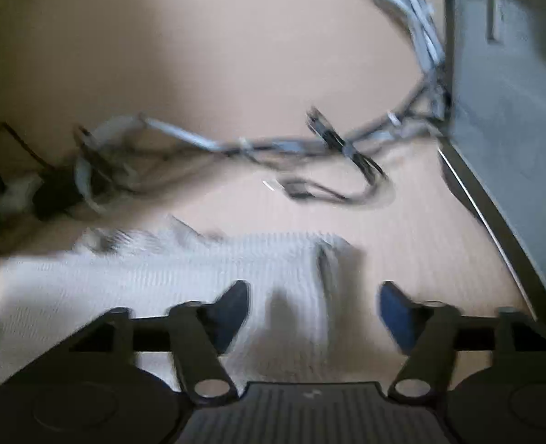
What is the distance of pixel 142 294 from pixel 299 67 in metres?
0.26

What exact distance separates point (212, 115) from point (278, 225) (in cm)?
16.3

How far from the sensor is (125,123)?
324 mm

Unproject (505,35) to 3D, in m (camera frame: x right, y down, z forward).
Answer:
(0.133, -0.109, 0.147)

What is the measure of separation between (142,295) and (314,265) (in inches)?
4.18

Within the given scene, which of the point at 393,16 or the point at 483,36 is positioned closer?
the point at 483,36

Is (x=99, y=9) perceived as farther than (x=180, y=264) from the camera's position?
Yes

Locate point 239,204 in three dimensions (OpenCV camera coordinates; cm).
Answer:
(-3.1, -1.6, 31.9)

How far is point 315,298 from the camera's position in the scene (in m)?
0.18

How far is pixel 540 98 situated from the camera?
129 mm

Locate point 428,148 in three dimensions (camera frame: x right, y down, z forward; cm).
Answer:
(16.1, -7.6, 32.9)

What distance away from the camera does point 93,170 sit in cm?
31.0

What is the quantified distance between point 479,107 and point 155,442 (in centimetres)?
26.0

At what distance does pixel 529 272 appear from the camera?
0.16 metres

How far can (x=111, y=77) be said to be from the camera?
1.126 ft

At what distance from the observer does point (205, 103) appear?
35.9cm

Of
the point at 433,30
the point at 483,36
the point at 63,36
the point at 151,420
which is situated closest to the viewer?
the point at 151,420

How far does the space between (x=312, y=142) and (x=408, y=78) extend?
0.404ft

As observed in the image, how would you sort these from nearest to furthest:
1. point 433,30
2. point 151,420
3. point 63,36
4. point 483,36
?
point 151,420 < point 483,36 < point 433,30 < point 63,36

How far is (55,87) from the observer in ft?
1.15

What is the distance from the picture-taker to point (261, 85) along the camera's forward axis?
1.127 ft

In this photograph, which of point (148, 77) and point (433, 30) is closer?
point (433, 30)

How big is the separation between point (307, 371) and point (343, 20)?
0.996 ft
